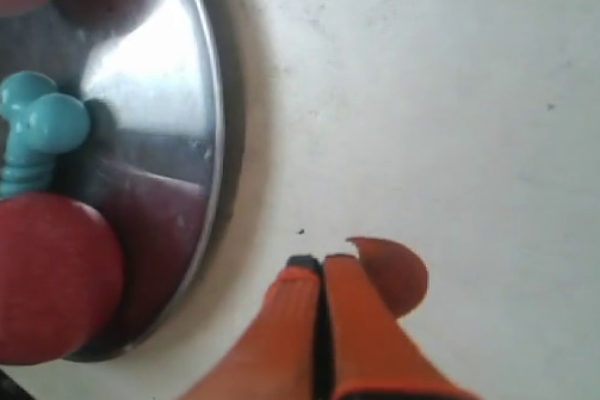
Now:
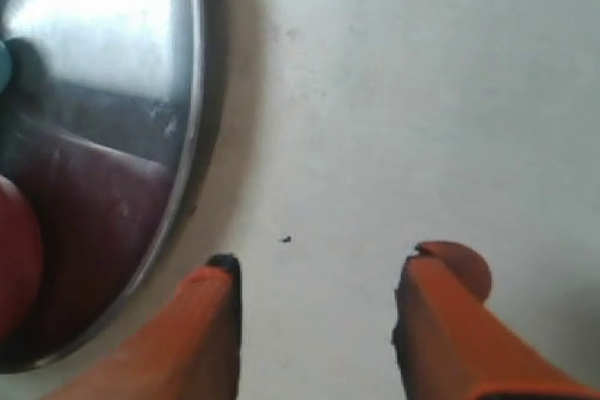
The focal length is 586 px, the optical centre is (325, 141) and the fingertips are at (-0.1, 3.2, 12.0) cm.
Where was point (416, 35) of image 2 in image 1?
[376, 61]
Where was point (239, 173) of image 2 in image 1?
[261, 183]
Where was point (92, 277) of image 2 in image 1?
[159, 277]
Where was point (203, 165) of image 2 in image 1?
[234, 180]
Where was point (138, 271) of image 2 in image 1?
[192, 267]
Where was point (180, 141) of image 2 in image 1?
[214, 163]
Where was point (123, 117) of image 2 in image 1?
[174, 151]
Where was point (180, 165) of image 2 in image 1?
[213, 182]
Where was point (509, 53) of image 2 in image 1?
[441, 67]
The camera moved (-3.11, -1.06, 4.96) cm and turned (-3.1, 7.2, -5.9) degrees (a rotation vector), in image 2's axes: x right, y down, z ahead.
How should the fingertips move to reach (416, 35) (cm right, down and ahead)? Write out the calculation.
Same point in image 1: (376, 61)
Lens distortion: small
Without the rotation = (376, 61) rotated by (3.1, -7.2, 5.9) degrees = (312, 31)
Disparity in x = 312 − 416 = -104 px
Pixels from centre = 312 − 325 = -13 px
Depth = (focal length × move right − pixels from centre × move ahead) / disparity = (586 × (-3.11) − (-13) × 4.96) / (-104) = (-1822.46 − (-64.48)) / (-104) = -1757.98 / (-104) = 16.9 cm
Right of the camera = (x − centre x) × depth / focal length = (416 − 325) × 16.9 / 586 = 2.6 cm
Down from the camera = (y − centre y) × depth / focal length = (35 − 141) × 16.9 / 586 = -3.1 cm
Offset = (right, down, depth) − fingertips = (2.6, -3.1, 16.9) − (-0.1, 3.2, 12.0) = (2.7, -6.3, 4.9) cm
Between the fingers? no
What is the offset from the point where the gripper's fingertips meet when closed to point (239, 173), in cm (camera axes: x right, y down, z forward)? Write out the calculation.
Same point in image 1: (261, 183)
Lens distortion: small
Without the rotation = (261, 183) rotated by (3.1, -7.2, 5.9) degrees = (183, 141)
Disparity in x = 183 − 239 = -56 px
Pixels from centre = 183 − 325 = -142 px
Depth = (focal length × move right − pixels from centre × move ahead) / disparity = (586 × (-3.11) − (-142) × 4.96) / (-56) = (-1822.46 − (-704.32)) / (-56) = -1118.14 / (-56) = 20.0 cm
Right of the camera = (x − centre x) × depth / focal length = (239 − 325) × 20.0 / 586 = -2.9 cm
Down from the camera = (y − centre y) × depth / focal length = (173 − 141) × 20.0 / 586 = 1.1 cm
Offset = (right, down, depth) − fingertips = (-2.9, 1.1, 20.0) − (-0.1, 3.2, 12.0) = (-2.8, -2.1, 8.0) cm
Between the fingers? no
